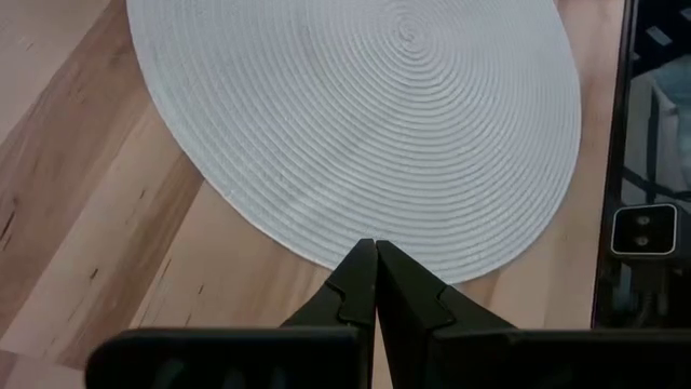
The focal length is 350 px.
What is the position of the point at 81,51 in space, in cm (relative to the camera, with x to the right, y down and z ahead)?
(-14.3, -7.8, 18.5)

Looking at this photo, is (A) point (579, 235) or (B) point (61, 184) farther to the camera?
(A) point (579, 235)

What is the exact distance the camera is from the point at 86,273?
0.168 metres

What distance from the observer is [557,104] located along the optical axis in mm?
324

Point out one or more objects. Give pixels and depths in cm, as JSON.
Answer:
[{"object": "mat", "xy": [367, 108], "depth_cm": 24.4}]

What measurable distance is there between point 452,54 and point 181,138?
218mm

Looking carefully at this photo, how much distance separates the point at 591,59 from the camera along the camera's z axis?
363 mm

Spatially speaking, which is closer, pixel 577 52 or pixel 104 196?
pixel 104 196

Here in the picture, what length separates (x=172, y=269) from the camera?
0.182 meters

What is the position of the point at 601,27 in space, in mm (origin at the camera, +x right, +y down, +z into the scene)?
(282, -188, 383)

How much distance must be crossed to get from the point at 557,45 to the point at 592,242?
0.633 feet

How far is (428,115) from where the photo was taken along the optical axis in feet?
0.862

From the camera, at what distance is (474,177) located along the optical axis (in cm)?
26.8

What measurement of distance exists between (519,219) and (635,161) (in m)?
0.183

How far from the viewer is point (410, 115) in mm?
257

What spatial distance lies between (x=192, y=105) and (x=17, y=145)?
3.25 inches

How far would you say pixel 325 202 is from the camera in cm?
21.9

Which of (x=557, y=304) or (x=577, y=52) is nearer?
(x=557, y=304)
